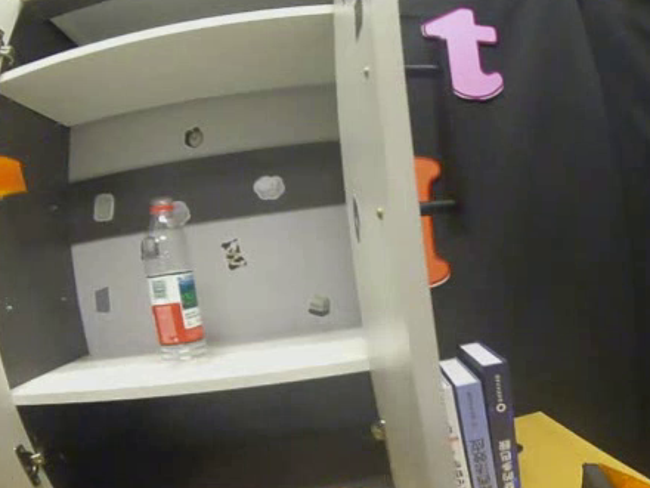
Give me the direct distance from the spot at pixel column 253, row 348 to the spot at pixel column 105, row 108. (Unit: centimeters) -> roughly 52.6 centimeters
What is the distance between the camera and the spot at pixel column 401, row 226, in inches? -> About 9.8 inches.
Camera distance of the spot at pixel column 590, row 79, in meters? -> The spot at pixel column 590, row 79 sits about 1.038 meters away.
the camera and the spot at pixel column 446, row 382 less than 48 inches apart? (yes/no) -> yes
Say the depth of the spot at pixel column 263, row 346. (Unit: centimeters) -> Roughly 67.3 centimeters.
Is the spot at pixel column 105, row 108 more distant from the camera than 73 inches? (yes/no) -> no
